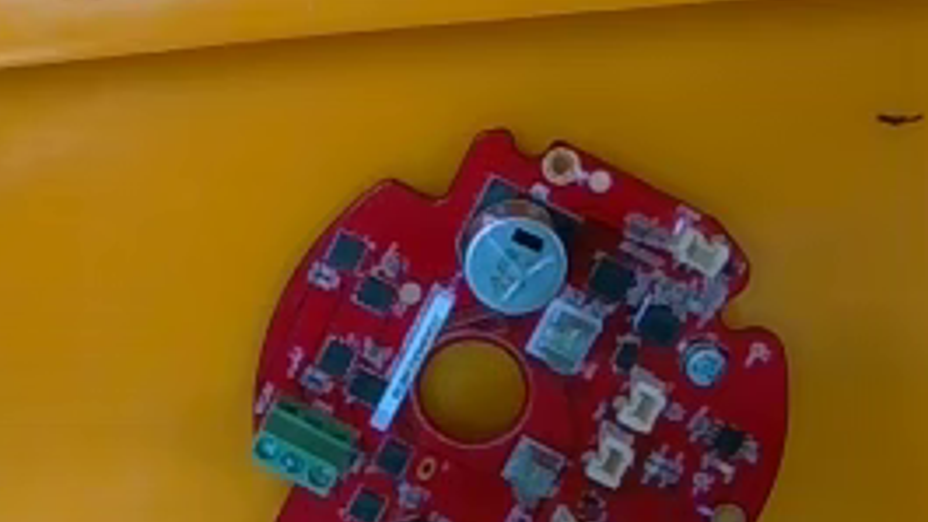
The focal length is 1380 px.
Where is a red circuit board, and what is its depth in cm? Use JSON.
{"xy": [653, 289], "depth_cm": 23.4}
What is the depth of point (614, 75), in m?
0.234
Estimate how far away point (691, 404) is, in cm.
23.8
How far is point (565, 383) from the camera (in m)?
0.240
